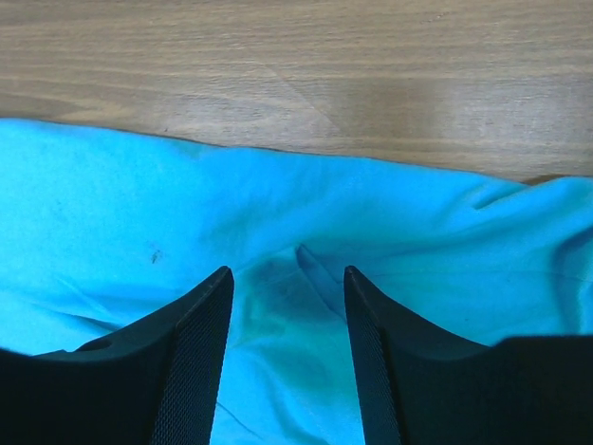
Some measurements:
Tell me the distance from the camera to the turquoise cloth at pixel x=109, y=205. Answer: 192 mm, roughly.
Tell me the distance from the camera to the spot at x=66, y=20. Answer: 180 mm, roughly.
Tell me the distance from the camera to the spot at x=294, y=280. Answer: 170 mm, roughly.
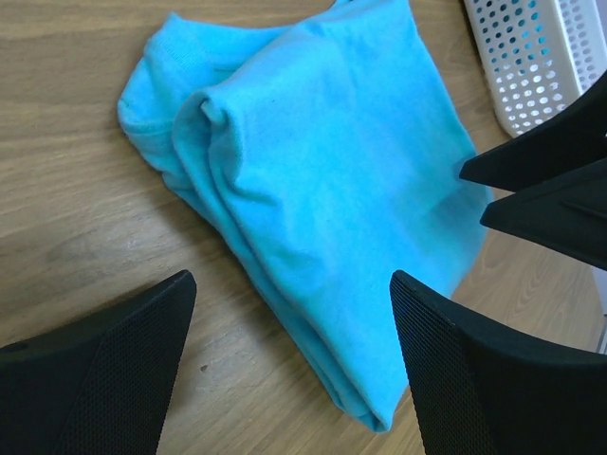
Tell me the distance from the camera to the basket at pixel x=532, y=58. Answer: 377 mm, roughly.
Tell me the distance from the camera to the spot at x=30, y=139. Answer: 133 mm, roughly.
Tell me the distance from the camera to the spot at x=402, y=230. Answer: 224 mm, roughly.
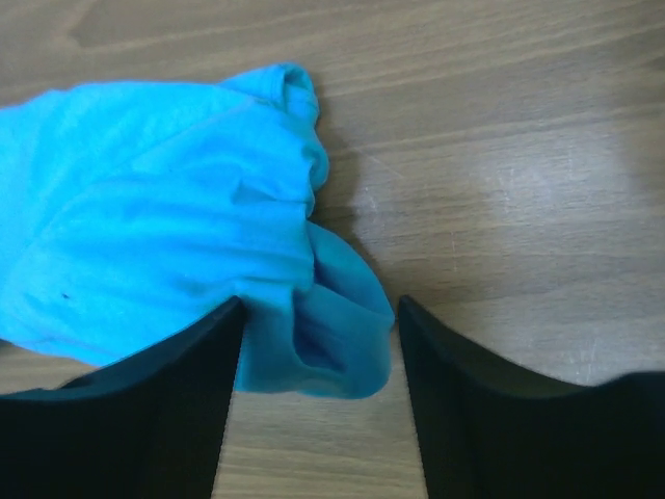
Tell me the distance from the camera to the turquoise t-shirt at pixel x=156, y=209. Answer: 154 mm, roughly.
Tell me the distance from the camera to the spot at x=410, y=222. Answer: 179 mm, roughly.
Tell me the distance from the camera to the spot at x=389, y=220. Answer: 182 mm, roughly.
